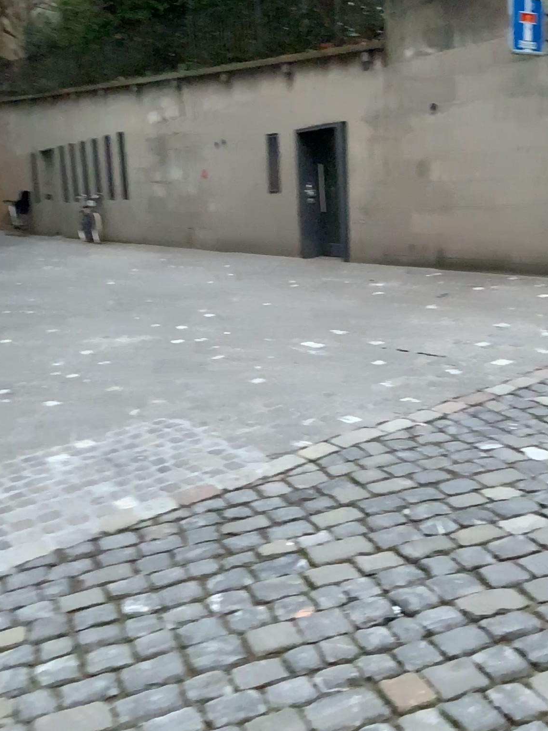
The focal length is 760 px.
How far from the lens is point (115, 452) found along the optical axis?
3.96 metres

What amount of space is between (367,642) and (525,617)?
470 mm

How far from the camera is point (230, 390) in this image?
15.8 feet

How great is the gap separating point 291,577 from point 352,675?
22.1 inches

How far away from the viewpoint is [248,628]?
7.69 ft

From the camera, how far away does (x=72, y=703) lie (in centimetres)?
208

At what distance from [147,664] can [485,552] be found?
1.18 metres

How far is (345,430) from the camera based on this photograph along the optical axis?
4006 mm

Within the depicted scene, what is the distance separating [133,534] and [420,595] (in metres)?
1.20

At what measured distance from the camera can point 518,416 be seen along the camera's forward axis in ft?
13.1

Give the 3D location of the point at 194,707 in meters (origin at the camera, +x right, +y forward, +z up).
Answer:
(-0.21, 2.02, -0.89)

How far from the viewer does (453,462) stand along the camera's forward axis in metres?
3.46

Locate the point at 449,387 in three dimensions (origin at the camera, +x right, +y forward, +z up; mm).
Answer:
(1039, 4542, -129)

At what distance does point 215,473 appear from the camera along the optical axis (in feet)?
11.7

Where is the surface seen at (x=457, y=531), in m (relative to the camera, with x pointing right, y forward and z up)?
(0.67, 2.82, -0.60)

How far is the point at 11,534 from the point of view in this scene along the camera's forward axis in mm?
3152
